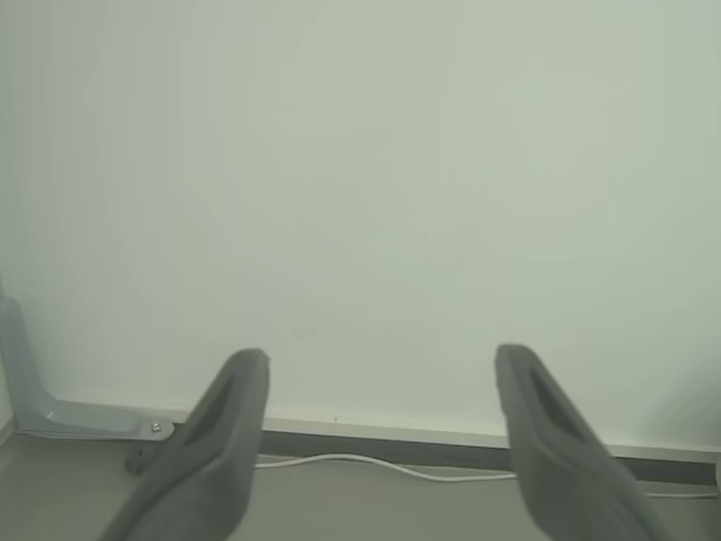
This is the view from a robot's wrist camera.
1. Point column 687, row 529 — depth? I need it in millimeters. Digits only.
763
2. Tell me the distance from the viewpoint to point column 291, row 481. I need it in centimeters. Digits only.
80
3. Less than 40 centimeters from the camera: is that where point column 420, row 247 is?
no
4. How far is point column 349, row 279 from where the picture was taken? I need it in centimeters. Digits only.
74
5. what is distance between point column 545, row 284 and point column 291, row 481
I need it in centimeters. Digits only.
45
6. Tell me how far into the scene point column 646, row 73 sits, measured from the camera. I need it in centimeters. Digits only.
63
